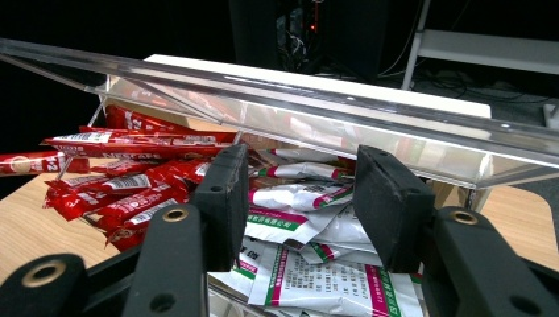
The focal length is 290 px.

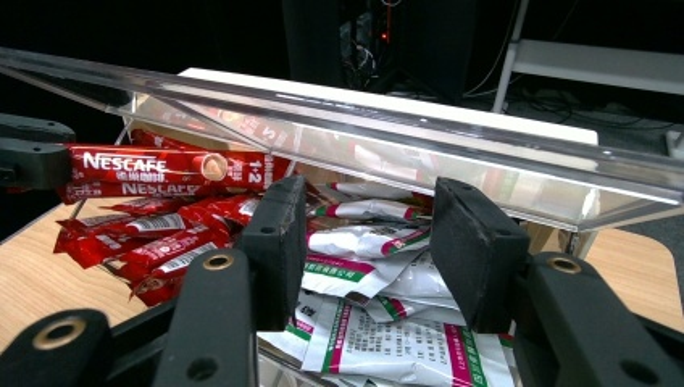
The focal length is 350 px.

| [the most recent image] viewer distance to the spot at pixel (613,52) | 142 cm |
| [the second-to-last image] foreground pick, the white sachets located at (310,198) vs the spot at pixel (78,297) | the spot at pixel (78,297) |
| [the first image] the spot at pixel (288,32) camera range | 180 cm |
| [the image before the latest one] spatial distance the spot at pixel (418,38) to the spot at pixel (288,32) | 76 cm |
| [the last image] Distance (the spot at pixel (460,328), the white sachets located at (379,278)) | 5 cm |
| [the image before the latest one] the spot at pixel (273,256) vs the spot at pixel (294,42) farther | the spot at pixel (294,42) |
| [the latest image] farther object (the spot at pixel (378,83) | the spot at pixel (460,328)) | the spot at pixel (378,83) |
